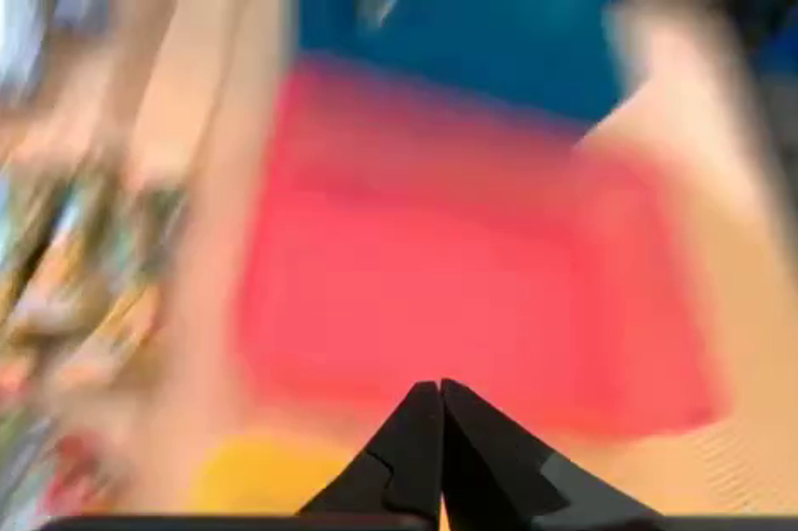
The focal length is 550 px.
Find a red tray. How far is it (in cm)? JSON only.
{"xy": [466, 260], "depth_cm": 36.0}
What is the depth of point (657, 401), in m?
0.310
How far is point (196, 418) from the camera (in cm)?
27.2
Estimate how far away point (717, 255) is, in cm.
43.4
